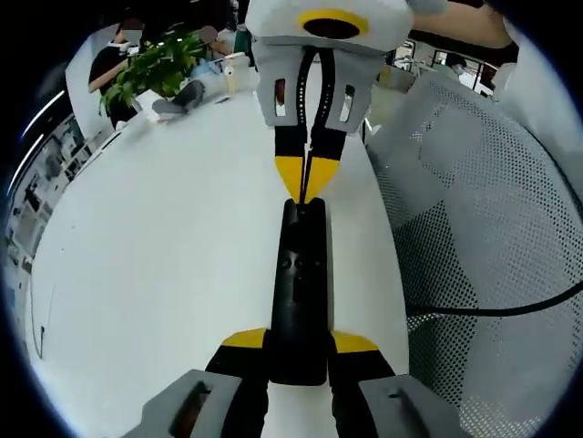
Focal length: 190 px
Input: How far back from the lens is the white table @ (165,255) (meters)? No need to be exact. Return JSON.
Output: {"value_m": 0.16}
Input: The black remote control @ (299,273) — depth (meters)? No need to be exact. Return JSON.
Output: {"value_m": 0.13}
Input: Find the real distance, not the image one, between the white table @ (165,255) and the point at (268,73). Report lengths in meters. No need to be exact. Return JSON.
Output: {"value_m": 0.18}
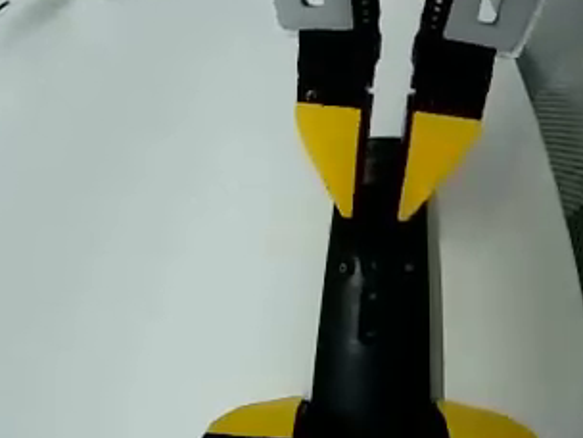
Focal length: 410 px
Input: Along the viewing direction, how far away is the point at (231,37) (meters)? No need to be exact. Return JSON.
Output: {"value_m": 0.29}
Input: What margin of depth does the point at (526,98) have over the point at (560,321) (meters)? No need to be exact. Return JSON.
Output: {"value_m": 0.08}
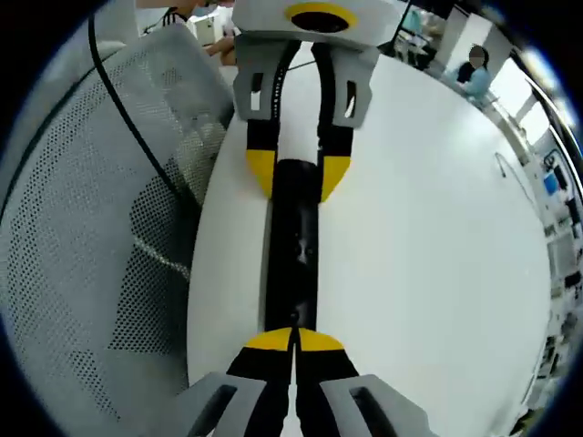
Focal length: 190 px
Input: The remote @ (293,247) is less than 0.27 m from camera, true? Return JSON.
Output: {"value": true}
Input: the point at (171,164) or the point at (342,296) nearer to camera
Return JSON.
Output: {"value": "point at (342,296)"}
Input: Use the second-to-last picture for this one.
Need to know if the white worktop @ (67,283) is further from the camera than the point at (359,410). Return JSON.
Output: {"value": true}
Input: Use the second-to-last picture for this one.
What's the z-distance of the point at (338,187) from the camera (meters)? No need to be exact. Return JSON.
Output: {"value_m": 0.13}
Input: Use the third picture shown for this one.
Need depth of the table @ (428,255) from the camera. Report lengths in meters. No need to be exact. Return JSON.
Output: {"value_m": 0.16}
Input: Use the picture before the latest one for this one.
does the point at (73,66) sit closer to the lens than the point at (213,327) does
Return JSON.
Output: {"value": false}
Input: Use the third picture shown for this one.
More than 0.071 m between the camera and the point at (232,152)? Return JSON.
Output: {"value": true}
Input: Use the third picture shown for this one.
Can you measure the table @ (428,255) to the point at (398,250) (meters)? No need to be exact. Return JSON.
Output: {"value_m": 0.04}
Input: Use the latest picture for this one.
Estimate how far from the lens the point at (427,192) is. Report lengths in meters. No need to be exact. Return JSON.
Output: {"value_m": 0.18}
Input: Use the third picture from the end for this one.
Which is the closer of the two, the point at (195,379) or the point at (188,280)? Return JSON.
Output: {"value": "point at (195,379)"}
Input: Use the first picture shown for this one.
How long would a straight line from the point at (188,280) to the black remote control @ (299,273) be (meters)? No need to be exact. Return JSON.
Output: {"value_m": 0.10}
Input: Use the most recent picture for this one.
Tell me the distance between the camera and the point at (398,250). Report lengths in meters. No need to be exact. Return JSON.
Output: {"value_m": 0.16}
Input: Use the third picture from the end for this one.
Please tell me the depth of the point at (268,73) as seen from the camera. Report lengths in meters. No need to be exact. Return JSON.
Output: {"value_m": 0.09}
